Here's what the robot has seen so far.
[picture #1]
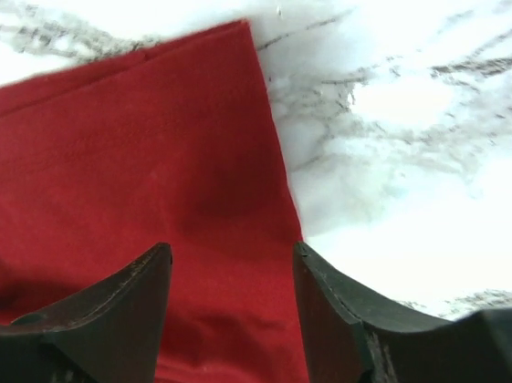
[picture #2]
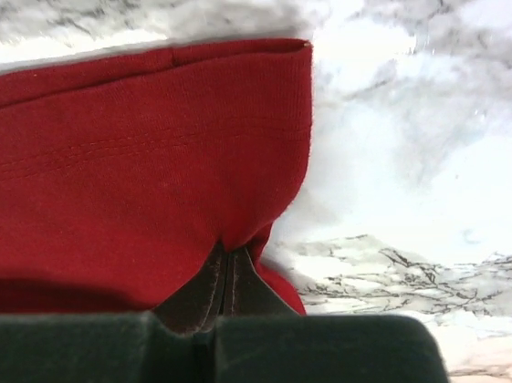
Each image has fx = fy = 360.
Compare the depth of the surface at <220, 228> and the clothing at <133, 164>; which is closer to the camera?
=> clothing at <133, 164>
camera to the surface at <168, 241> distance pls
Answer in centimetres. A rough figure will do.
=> 14
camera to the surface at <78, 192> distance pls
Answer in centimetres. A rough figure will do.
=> 12
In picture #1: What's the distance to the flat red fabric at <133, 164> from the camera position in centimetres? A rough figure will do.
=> 13
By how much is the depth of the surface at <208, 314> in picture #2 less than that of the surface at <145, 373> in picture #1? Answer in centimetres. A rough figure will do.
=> 3
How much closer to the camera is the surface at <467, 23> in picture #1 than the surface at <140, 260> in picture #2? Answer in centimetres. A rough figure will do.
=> 5
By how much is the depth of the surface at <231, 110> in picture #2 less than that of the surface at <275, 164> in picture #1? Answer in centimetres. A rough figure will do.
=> 3
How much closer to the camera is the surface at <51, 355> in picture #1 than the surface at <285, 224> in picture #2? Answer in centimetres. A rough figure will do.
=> 8
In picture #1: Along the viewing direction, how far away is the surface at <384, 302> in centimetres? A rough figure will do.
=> 8
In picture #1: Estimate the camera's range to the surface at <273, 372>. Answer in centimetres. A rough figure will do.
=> 19
